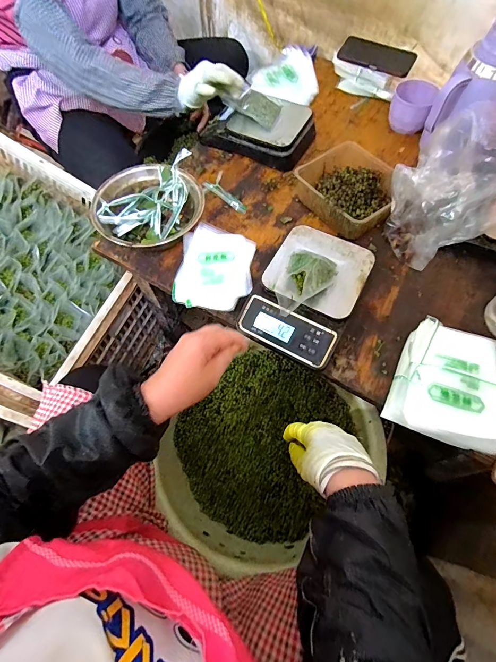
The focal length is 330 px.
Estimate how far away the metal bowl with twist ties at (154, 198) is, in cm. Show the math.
Opposite edges: (93, 226), (201, 186)
Physical span ≈ 20.4 cm
Span in the image = sqrt((201 - 93)^2 + (226 - 186)^2) = 115 px
Depth = focal length * physical span / span in the image = 330 * 20.4 / 115 = 58.5 cm
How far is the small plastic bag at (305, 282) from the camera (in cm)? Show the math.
Opposite edges: (315, 253), (284, 315)
Physical span ≈ 10.1 cm
Span in the image = sqrt((315 - 284)^2 + (315 - 253)^2) = 69 px
Depth = focal length * physical span / span in the image = 330 * 10.1 / 69 = 48.3 cm
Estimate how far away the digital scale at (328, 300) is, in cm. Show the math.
Opposite edges: (333, 236), (277, 350)
Physical span ≈ 20.3 cm
Span in the image = sqrt((333 - 277)^2 + (350 - 236)^2) = 127 px
Depth = focal length * physical span / span in the image = 330 * 20.3 / 127 = 52.7 cm
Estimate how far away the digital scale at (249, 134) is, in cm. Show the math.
Opposite edges: (208, 125), (302, 157)
Physical span ≈ 21.2 cm
Span in the image = sqrt((302 - 208)^2 + (157 - 125)^2) = 99 px
Depth = focal length * physical span / span in the image = 330 * 21.2 / 99 = 70.7 cm
